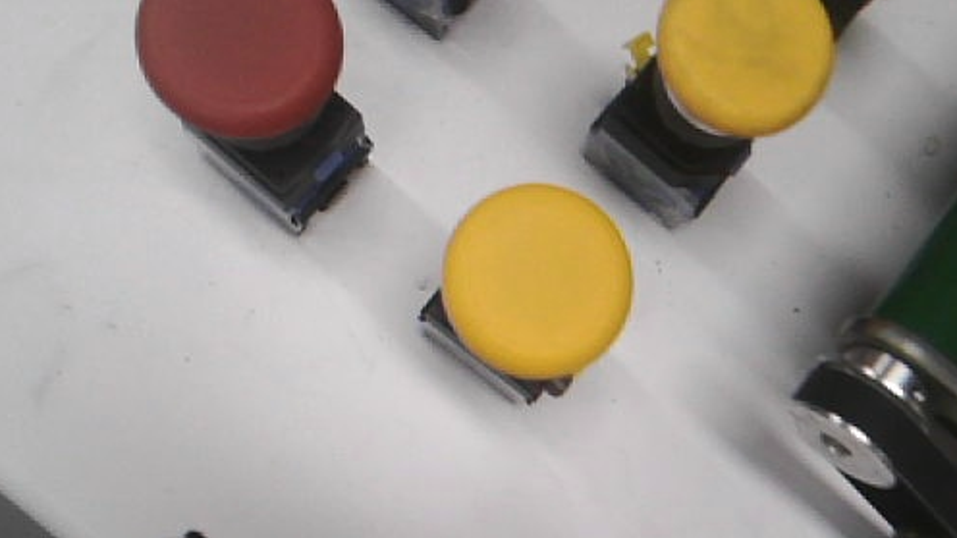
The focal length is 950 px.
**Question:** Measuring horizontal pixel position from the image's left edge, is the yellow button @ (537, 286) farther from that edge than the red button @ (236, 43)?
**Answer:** yes

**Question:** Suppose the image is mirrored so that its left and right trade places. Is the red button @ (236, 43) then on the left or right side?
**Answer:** right

